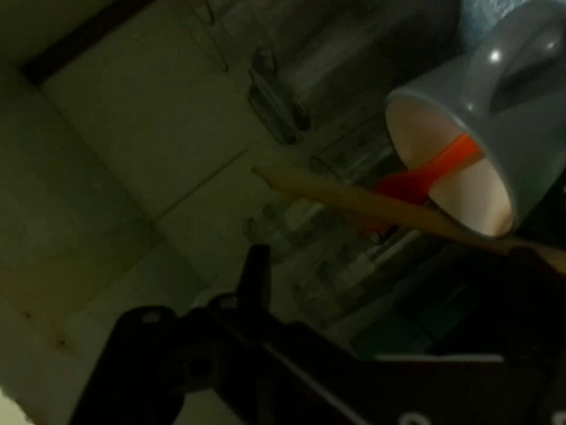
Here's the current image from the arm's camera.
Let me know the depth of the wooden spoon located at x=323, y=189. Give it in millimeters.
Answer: Roughly 254 mm.
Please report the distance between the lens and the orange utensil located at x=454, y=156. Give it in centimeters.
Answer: Roughly 25.5 cm.
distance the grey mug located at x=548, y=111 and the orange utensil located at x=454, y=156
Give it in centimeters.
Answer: Roughly 6.6 cm.
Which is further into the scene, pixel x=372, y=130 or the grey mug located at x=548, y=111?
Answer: Pixel x=372, y=130.
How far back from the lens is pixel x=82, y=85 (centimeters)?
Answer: Roughly 42.4 cm.
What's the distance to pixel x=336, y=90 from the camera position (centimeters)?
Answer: Roughly 30.0 cm.
